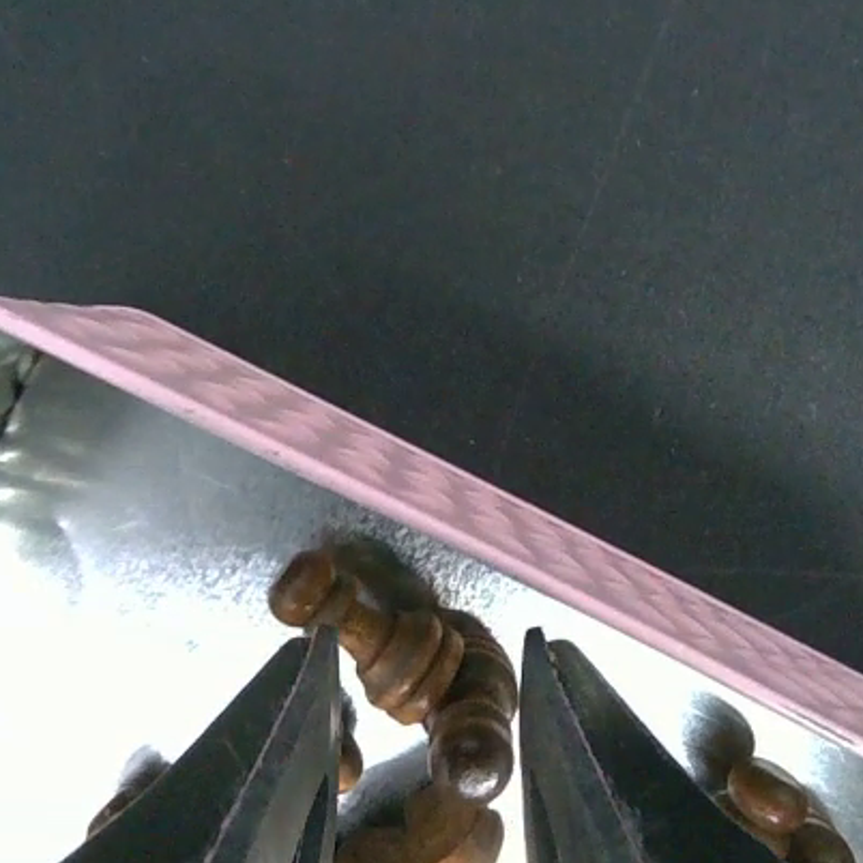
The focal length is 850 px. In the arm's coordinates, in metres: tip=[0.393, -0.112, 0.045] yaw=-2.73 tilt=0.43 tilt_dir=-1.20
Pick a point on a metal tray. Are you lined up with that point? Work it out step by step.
Metal tray: at (26, 514)
Going straight down, the gripper lands at: (431, 626)
Gap right in the picture ≈ -0.063 m
Gap up in the picture ≈ 0.012 m
Picture right, in the arm's axes = (cos(yaw), sin(yaw)) = (cos(-2.73), sin(-2.73)) = (-0.916, -0.400)
Picture up, in the arm's axes = (-sin(yaw), cos(yaw)) = (0.400, -0.916)
Move = gap right * picture right + gap up * picture up = -0.063 * (-0.916, -0.400) + 0.012 * (0.400, -0.916) = (0.063, 0.014) m
Target = tip + move = (0.393, -0.112) + (0.063, 0.014) = (0.456, -0.098) m
Distance to move = sqrt(0.063^2 + 0.014^2) = 0.065 m
Lined up (within 0.02 m)? 0.065 >= 0.02, so no
